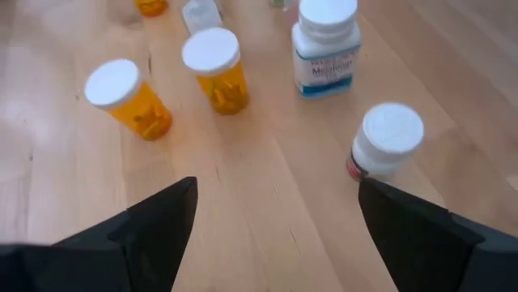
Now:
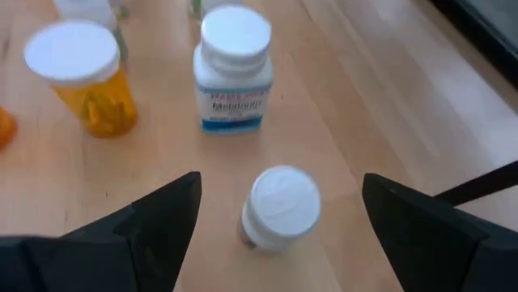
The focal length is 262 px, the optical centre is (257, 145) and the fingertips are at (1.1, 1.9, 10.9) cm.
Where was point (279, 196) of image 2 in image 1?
[387, 125]
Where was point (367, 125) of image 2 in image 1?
[456, 62]
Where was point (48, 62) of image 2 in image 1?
[197, 58]
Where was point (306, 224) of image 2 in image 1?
[414, 141]
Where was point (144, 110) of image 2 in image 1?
[252, 89]
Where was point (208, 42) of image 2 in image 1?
[306, 17]
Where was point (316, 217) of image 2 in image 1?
[422, 137]
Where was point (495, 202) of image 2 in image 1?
out of view
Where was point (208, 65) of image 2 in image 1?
[307, 37]
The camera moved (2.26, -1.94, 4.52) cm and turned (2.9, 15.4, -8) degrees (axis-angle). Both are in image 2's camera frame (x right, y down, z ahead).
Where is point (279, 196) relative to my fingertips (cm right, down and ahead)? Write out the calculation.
Match in image 1: (387, 125)
Lens distortion: small
Corrected for the turn = (387, 125) rotated by (-2.9, -15.4, 8) degrees = (308, 152)
Shift in y = 152 - 196 = -44 px
Pixels from centre = 152 - 145 = 7 px
Depth = (focal length × move down - pixels from centre × move ahead) / shift = (262 × (-1.94) - 7 × 4.52) / (-44) = (-508.28 - 31.64) / (-44) = -539.92 / (-44) = 12.3 cm
Right of the camera = (x - centre x) × depth / focal length = (279 - 257) × 12.3 / 262 = 1.0 cm
Down from the camera = (y - centre y) × depth / focal length = (196 - 145) × 12.3 / 262 = 2.4 cm
From the fingertips = (right, down, depth) - fingertips = (1.0, 2.4, 12.3) - (1.1, 1.9, 10.9) = (-0.1, 0.5, 1.4) cm
Is that point where the fingertips would close? maybe
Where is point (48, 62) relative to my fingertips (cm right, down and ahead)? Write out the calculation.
Match in image 1: (197, 58)
Lens distortion: small
Corrected for the turn = (197, 58) rotated by (-2.9, -15.4, 8) degrees = (132, 52)
Shift in x = 132 - 48 = 84 px
Pixels from centre = 132 - 257 = -125 px
Depth = (focal length × move right - pixels from centre × move ahead) / shift = (262 × 2.26 - (-125) × 4.52) / 84 = (592.12 - (-565)) / 84 = 1157.12 / 84 = 13.8 cm
Right of the camera ≈ -11.2 cm
Down from the camera ≈ -4.4 cm
From the fingertips = (right, down, depth) - fingertips = (-11.2, -4.4, 13.8) - (1.1, 1.9, 10.9) = (-12.3, -6.3, 2.9) cm
Is that point where the fingertips would close? no
